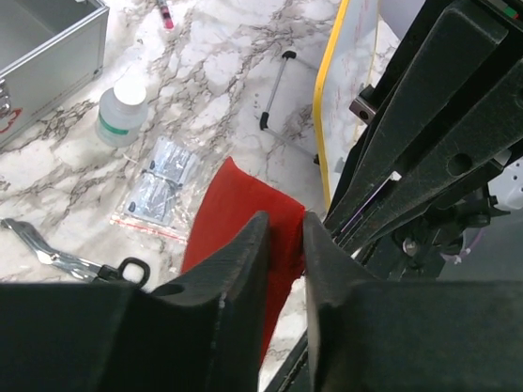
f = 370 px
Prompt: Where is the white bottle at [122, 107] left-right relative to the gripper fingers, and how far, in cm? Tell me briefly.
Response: Roughly 16.5cm to the left.

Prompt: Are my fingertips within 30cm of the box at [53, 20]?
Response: no

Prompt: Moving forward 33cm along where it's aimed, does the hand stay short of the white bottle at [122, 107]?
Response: no

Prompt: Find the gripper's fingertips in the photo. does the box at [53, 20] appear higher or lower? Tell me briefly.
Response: The box at [53, 20] is higher in the photo.

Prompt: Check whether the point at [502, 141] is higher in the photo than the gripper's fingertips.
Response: Yes.

